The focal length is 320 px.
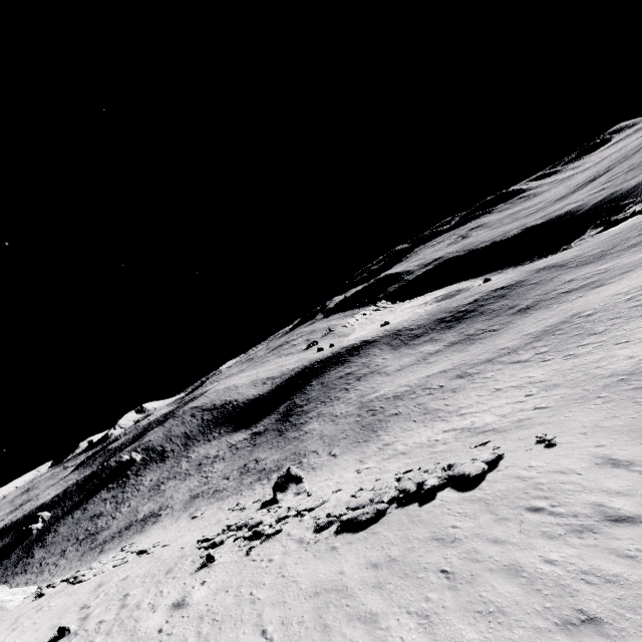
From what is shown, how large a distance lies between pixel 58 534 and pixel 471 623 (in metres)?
93.2

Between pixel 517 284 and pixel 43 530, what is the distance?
384ft

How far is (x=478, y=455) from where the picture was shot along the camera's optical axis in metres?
16.6

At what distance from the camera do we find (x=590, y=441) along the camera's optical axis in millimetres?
13664

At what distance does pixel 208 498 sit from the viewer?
4869 cm

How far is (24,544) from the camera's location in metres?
71.1

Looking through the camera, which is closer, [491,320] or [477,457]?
[477,457]

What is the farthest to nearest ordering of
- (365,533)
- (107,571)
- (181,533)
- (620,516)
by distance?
(181,533)
(107,571)
(365,533)
(620,516)

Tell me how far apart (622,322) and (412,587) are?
28729 mm

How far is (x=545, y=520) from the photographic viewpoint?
1048 centimetres

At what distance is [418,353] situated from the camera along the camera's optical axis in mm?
59094

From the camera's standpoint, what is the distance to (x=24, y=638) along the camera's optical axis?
1645cm

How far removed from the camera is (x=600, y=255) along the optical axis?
5700cm

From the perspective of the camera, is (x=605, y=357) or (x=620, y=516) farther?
(x=605, y=357)

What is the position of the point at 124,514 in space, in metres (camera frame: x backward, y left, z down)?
(-64.69, 39.52, 38.91)

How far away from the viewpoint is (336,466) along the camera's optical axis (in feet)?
102

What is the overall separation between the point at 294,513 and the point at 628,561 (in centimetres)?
1597

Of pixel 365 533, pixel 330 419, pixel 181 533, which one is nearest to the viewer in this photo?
pixel 365 533

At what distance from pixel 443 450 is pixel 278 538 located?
39.0ft

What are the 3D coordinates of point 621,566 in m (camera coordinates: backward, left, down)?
(-8.09, -7.58, 6.18)

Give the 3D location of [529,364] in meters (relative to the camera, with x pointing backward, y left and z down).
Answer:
(-29.77, -19.30, 4.05)

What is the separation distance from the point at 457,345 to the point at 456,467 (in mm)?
40294

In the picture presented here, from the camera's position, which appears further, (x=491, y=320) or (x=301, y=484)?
(x=491, y=320)
